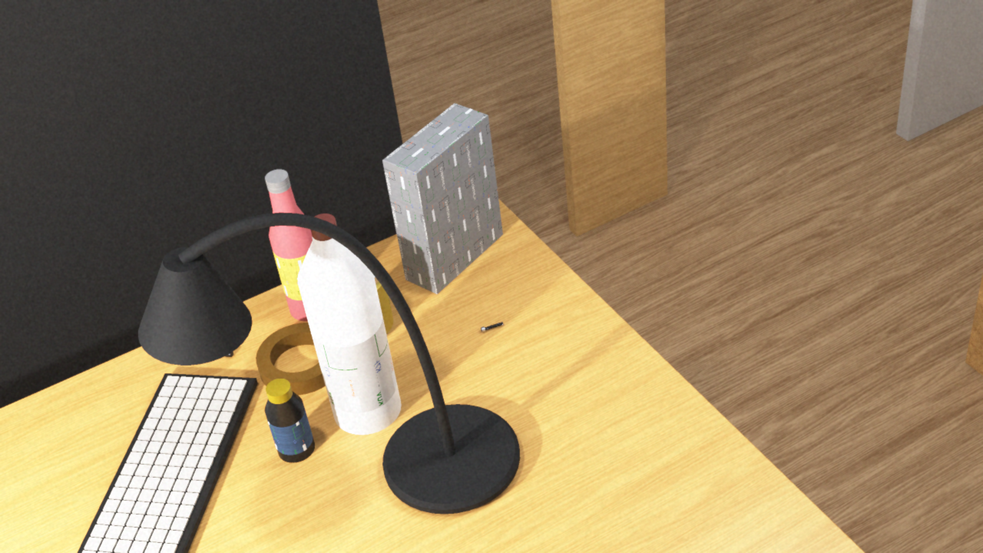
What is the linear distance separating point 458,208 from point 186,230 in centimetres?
60.6

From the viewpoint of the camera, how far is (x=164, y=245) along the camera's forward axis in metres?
2.169

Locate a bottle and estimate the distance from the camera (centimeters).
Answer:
(349, 336), 152.5 centimeters

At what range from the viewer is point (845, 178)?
3.319 metres

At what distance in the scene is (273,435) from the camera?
1591 mm

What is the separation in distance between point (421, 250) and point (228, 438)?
0.367 meters

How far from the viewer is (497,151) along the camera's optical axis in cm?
356.1

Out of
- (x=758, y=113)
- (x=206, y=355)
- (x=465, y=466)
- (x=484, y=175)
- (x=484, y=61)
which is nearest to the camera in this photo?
(x=206, y=355)

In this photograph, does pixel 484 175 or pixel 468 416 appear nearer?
pixel 468 416

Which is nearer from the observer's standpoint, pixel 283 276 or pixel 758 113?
pixel 283 276

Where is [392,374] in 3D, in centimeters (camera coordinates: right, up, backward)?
(-12.3, -12.2, -162.0)

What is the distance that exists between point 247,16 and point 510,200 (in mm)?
1453

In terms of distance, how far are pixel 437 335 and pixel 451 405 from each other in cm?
15.3

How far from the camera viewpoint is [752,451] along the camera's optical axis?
5.098ft

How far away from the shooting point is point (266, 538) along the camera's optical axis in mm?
1530

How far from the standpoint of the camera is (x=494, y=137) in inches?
142.21

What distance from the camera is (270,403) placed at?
1563 millimetres

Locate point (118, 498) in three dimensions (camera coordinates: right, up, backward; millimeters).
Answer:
(-454, -271, -1578)
